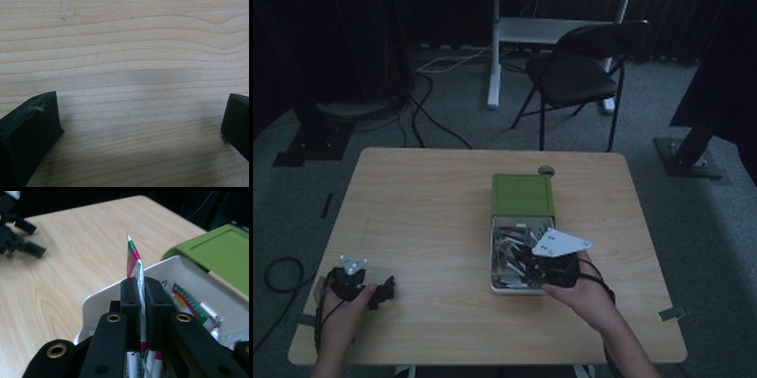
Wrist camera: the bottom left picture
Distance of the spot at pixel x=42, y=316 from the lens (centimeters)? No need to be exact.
26 centimeters
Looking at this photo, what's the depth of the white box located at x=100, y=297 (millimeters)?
163 millimeters
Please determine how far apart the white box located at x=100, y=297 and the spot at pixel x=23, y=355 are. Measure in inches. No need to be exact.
6 inches
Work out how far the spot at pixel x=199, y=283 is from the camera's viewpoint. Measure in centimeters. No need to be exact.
20 centimeters
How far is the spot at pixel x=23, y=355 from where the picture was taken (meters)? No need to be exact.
0.22 meters
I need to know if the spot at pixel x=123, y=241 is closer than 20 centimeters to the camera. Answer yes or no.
no
